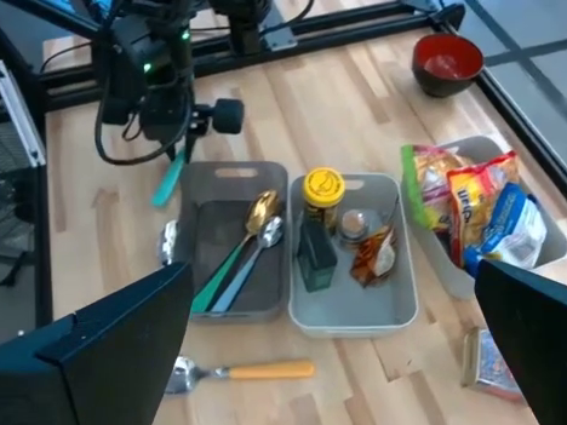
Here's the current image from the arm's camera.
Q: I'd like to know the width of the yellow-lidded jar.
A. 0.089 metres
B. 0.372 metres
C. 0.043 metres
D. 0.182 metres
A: C. 0.043 metres
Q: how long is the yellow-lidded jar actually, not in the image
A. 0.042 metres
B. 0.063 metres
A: B. 0.063 metres
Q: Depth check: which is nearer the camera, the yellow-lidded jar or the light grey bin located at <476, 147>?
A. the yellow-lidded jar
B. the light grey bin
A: A. the yellow-lidded jar
